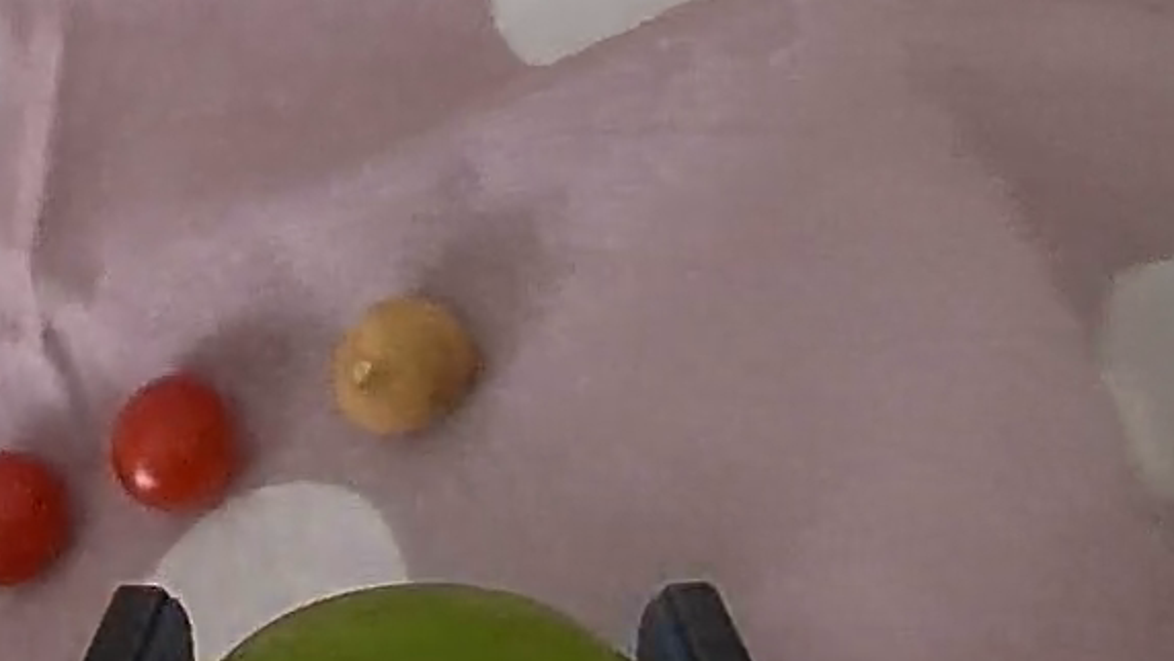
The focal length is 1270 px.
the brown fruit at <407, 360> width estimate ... 2.9 cm
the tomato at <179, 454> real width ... 2.8 cm
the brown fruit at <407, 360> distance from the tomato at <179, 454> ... 5.4 cm
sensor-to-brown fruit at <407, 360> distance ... 24.1 cm
